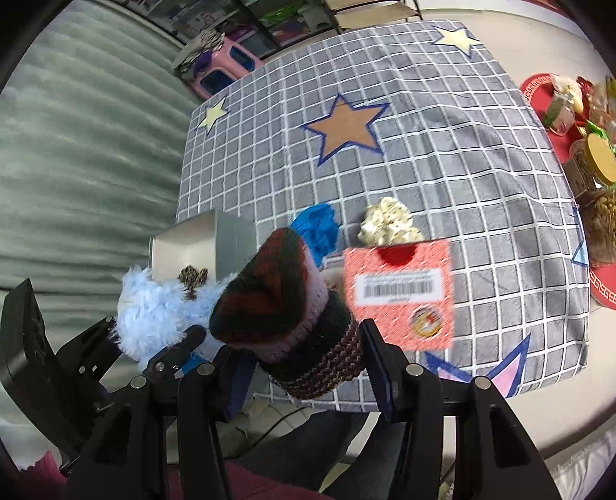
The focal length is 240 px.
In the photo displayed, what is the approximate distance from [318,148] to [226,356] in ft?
1.182

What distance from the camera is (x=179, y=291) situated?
16.4 cm

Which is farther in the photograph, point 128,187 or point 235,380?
point 128,187

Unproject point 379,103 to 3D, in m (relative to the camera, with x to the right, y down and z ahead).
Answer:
(0.114, -0.266, 0.319)

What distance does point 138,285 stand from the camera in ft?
0.479

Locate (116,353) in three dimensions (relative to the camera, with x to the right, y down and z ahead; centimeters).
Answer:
(-16.0, 7.4, 13.6)

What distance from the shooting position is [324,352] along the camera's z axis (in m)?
0.090

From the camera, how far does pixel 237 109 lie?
0.460 m

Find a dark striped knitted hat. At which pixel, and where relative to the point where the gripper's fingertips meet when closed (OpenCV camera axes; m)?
(285, 304), offset (-0.010, -0.022, -0.048)

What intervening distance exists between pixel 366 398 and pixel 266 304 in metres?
0.283

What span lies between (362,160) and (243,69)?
121.1 cm

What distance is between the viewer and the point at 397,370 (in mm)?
75

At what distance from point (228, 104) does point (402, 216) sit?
51.3 cm

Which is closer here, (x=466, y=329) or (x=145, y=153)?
(x=466, y=329)

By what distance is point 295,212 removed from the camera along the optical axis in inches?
14.43

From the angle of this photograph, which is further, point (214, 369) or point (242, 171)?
point (242, 171)

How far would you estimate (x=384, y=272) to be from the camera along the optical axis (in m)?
0.159

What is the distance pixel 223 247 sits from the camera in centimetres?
31.6
